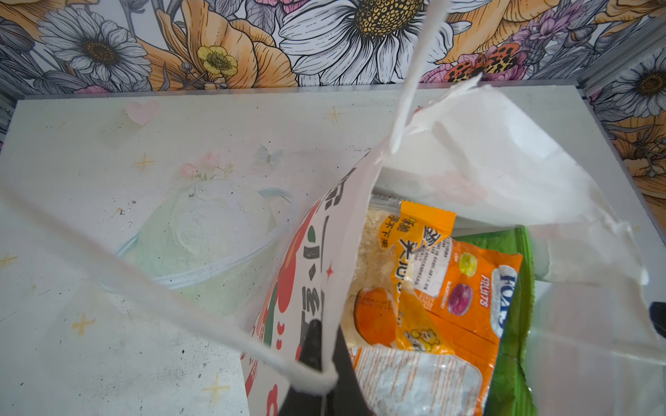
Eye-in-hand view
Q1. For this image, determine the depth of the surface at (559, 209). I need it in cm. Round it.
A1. The surface at (559, 209) sits about 14 cm away.

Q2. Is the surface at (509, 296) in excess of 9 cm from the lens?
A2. Yep

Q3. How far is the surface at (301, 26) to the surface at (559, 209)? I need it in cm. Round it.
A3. I'd say 39 cm.

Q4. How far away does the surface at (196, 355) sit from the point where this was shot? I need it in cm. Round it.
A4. 30 cm or so.

